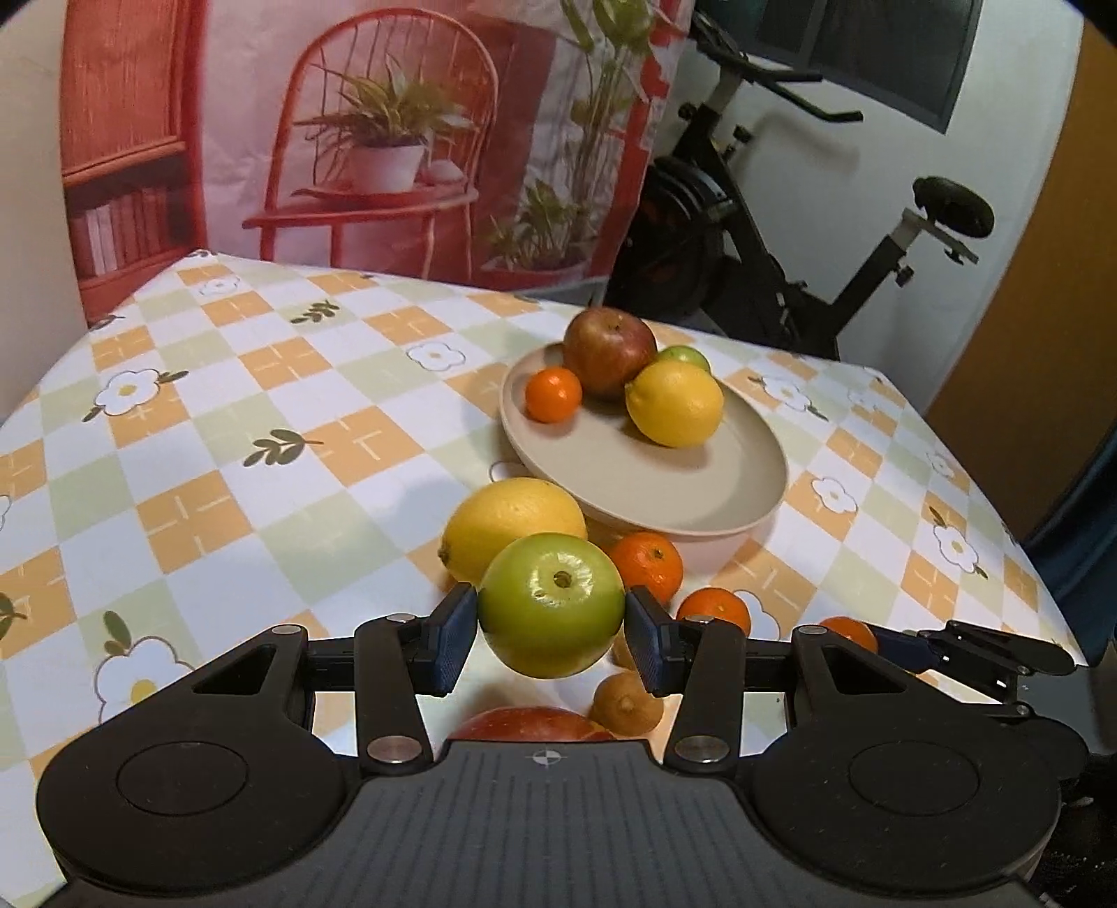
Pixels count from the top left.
(1) If a portrait-mode effect kept the foreground crisp and blurred the background, which of the green apple seen at (552, 594) or the lemon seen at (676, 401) would end up sharper?
Solution: The green apple
(2) With only the camera's flash lighting them and equally reflective surfaces, which should I tell someone will look brighter, the green apple seen at (552, 594) or the red apple seen at (607, 345)?
Solution: The green apple
